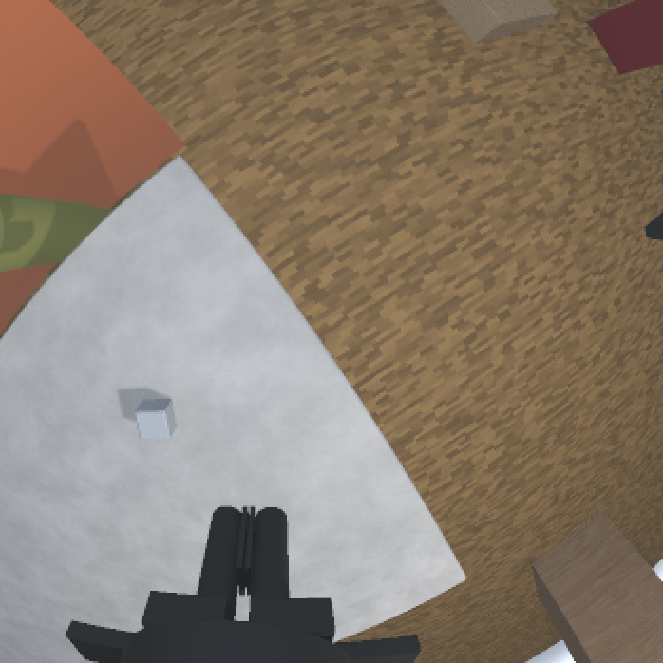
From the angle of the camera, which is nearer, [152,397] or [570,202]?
[152,397]

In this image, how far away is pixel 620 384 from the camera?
61.28 inches

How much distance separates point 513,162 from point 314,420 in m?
1.355

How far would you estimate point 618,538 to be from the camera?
1.554 metres

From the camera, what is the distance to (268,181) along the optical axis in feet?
3.624

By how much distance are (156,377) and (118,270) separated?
0.108m

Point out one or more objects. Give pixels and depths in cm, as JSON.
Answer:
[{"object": "cube", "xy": [156, 420], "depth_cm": 29.6}]

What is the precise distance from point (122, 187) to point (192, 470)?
0.994 meters

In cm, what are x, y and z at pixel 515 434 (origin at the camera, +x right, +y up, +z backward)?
(85.3, -42.0, -149.1)

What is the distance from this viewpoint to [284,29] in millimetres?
983

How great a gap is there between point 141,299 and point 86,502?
262 millimetres

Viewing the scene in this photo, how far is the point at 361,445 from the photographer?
369mm

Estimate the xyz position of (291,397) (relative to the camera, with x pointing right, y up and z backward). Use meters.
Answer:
(-0.038, -0.063, -0.345)

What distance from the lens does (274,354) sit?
0.332 metres

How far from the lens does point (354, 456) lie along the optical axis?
37.1 centimetres

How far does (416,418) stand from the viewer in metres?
1.382

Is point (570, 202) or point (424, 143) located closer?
point (424, 143)
